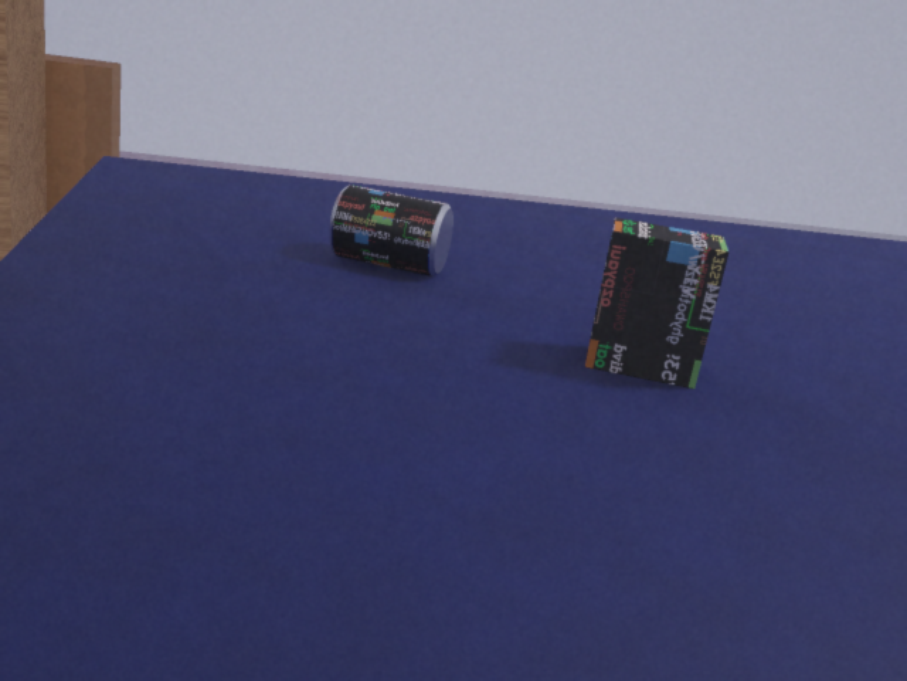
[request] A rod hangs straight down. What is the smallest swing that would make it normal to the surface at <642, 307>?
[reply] About 90°
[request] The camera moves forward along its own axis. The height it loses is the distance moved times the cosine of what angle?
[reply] About 69°
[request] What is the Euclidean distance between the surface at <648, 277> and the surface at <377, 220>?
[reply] About 29.7 cm
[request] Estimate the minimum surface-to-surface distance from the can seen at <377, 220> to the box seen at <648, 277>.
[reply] About 18.5 cm
